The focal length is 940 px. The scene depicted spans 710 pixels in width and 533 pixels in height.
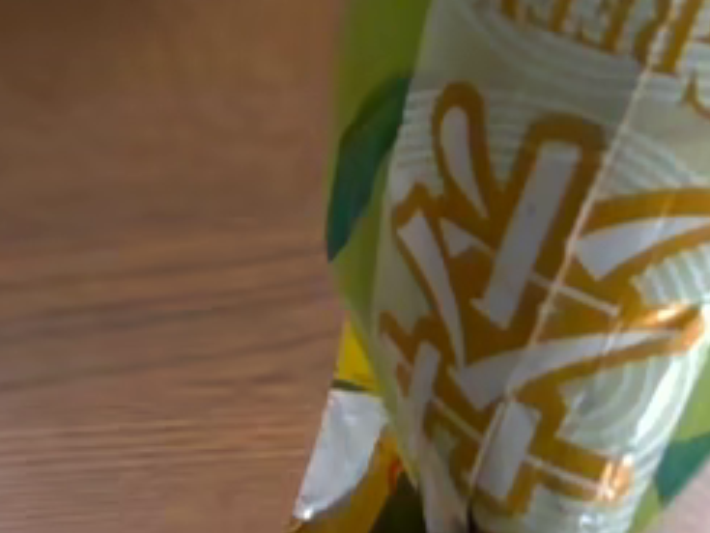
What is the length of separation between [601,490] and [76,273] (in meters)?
0.159

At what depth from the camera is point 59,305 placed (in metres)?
0.206

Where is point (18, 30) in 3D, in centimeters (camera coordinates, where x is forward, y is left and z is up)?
(18.8, 6.4, 4.6)

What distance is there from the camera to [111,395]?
0.697 ft

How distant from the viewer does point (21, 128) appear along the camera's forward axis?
19.4 centimetres

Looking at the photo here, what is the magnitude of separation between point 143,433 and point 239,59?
0.275 ft

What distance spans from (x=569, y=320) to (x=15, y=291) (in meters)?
0.166

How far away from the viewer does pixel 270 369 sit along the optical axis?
0.693 ft

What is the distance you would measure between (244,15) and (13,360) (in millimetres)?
87

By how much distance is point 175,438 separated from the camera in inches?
8.50

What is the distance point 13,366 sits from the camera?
0.210m

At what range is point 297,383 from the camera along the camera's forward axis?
0.697ft

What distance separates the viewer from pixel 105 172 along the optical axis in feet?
0.647

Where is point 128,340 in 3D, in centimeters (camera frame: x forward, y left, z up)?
(20.9, 4.6, -1.5)

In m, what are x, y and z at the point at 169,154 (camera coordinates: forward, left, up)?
(0.196, 0.037, 0.023)

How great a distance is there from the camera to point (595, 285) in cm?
5.9

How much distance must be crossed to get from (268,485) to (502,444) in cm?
16.3

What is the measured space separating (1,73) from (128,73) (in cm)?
2.4
